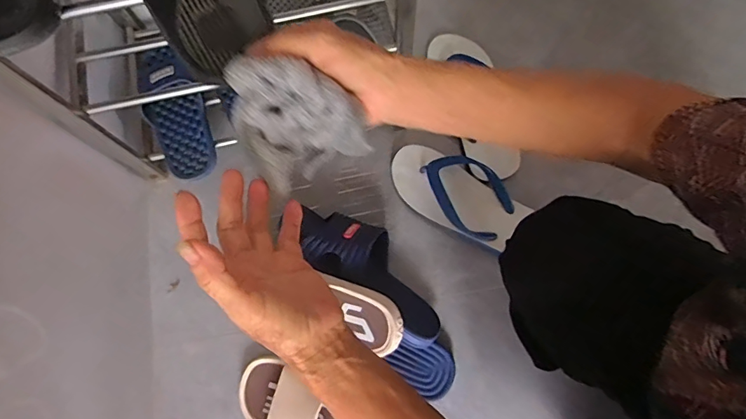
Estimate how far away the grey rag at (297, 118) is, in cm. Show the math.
Endpoints: (243, 55), (309, 179)
Actual size ≈ 10.3 cm
Size in pixels = √((309 - 243)² + (179 - 55)²) = 140 px
Focal length ≈ 470 px
Depth = focal length · actual size / size in pixels = 470 · 10.3 / 140 = 34.6 cm
